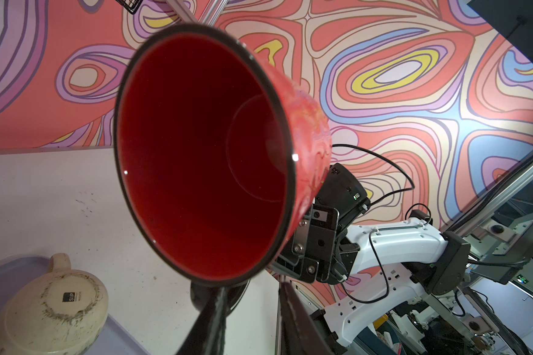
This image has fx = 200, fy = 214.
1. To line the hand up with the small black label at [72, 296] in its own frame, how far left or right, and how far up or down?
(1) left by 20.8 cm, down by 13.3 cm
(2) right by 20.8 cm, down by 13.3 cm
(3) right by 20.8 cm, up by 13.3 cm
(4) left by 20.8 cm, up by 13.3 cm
(1) left by 20.8 cm, down by 13.3 cm
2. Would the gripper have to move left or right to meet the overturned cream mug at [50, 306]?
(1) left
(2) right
(1) left
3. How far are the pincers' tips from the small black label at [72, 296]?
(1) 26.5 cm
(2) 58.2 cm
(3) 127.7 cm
(1) 26.5 cm
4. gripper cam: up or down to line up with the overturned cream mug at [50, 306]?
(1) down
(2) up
(1) down
